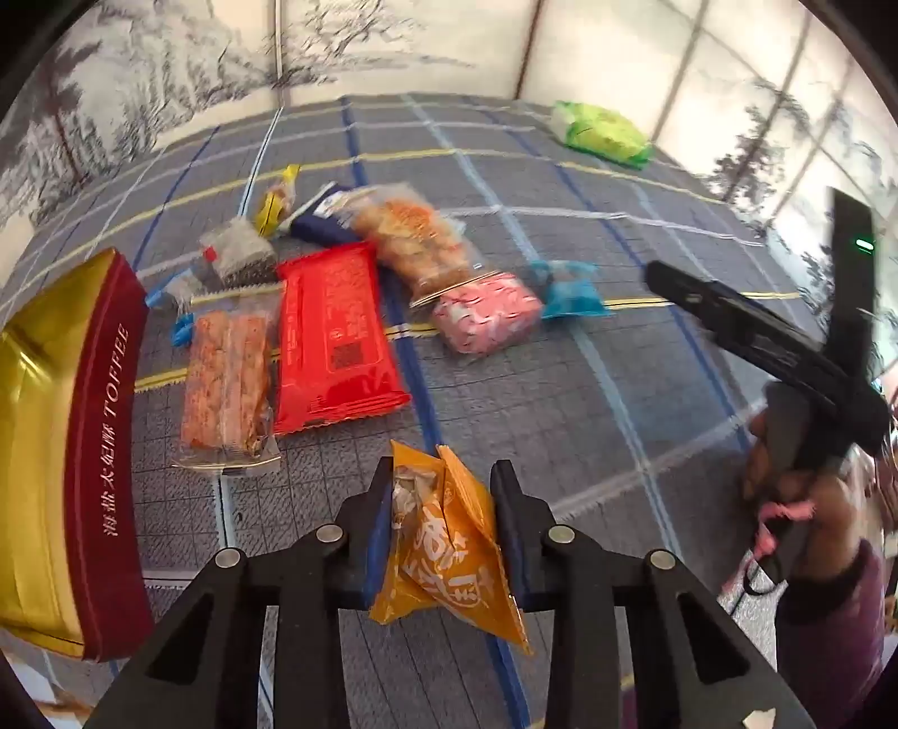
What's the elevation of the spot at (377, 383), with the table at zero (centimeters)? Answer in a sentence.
Measured up from the table, the spot at (377, 383) is at 1.6 cm.
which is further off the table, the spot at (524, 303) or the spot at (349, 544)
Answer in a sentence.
Of the spot at (524, 303) and the spot at (349, 544), the spot at (349, 544) is higher.
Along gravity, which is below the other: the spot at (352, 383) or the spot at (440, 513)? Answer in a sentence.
The one that's lower is the spot at (352, 383).
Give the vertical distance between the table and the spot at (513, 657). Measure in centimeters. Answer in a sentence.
Measured up from the table, the spot at (513, 657) is at 0.0 cm.
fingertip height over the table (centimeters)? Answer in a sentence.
To bring its tips level with the table, the hand must descend 1.7 cm.
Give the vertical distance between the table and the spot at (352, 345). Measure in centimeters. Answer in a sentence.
Relative to the table, the height of the spot at (352, 345) is 1.7 cm.
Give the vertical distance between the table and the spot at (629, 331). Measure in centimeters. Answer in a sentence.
Relative to the table, the height of the spot at (629, 331) is 0.0 cm.
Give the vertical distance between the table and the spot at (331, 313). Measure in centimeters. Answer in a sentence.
The spot at (331, 313) is 1.6 cm above the table.
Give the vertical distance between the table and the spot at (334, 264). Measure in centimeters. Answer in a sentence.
The spot at (334, 264) is 1.6 cm above the table.
